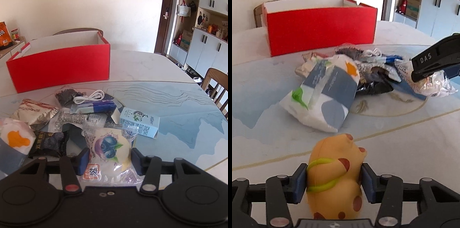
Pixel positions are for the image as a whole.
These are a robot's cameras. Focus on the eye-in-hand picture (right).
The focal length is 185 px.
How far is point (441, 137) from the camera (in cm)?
24.1
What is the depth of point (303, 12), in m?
0.35
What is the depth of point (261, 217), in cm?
15.6
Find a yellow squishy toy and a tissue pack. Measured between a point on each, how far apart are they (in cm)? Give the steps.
Yellow squishy toy: pixel (336, 176), depth ≈ 12.1 cm
Tissue pack: pixel (321, 92), depth ≈ 22.2 cm
Difference in the image plane ≈ 7.5 cm
Depth difference = 22.2 - 12.1 = 10.1 cm
Straight-line distance = √(difference in the image plane² + depth difference²) = √(7.5² + 10.1²) = 12.6 cm
